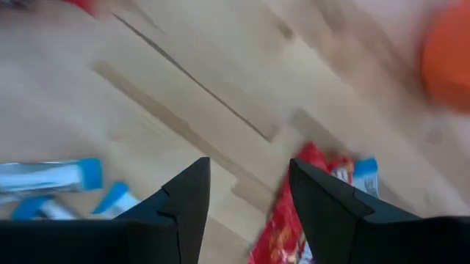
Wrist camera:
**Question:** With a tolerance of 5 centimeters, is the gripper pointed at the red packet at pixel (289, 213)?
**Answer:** no

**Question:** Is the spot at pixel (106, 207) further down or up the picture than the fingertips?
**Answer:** down

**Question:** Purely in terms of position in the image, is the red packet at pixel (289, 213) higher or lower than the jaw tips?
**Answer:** lower

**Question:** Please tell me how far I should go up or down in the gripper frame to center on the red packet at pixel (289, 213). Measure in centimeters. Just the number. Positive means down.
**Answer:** 9.4

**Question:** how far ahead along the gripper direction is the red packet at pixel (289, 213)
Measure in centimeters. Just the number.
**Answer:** 8.5

